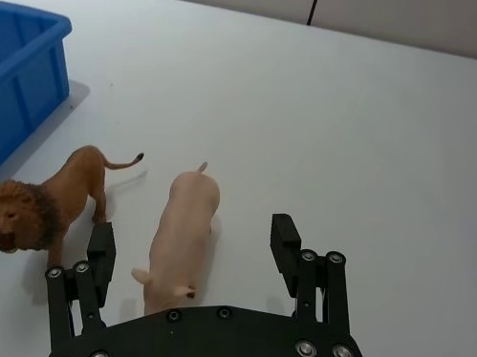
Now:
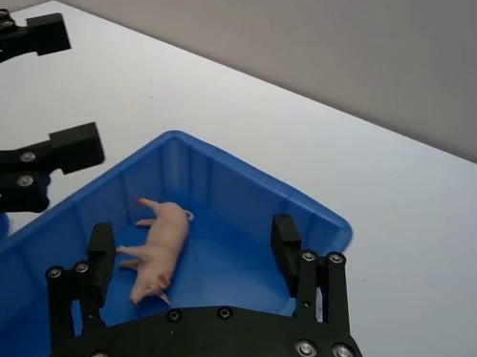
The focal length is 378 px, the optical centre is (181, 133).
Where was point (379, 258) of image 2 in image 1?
[124, 68]
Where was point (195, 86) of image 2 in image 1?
out of view
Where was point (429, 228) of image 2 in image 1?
[166, 44]
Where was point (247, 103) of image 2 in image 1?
out of view
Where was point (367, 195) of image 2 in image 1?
[120, 33]
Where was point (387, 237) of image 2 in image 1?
[133, 55]
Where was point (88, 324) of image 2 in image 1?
on the gripper
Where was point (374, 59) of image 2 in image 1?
out of view
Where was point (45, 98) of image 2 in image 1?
out of view
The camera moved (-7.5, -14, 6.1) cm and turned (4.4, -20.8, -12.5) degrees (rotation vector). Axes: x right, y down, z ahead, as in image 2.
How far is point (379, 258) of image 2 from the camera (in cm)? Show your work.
Match in image 1: (124, 68)
Lens distortion: small
Without the rotation = (124, 68) rotated by (-4.4, 20.8, 12.5) degrees = (274, 101)
Disparity in y = 101 - 258 = -157 px
Pixels from centre = 101 - 133 = -32 px
Depth = (focal length × move down - pixels from centre × move ahead) / disparity = (378 × (-14) - (-32) × 6.1) / (-157) = (-5292 - (-195.2)) / (-157) = -5096.8 / (-157) = 32.5 cm
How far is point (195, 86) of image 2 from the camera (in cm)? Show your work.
Match in image 1: out of view, so can't triangulate
Depth by eye ≈ 54.4 cm
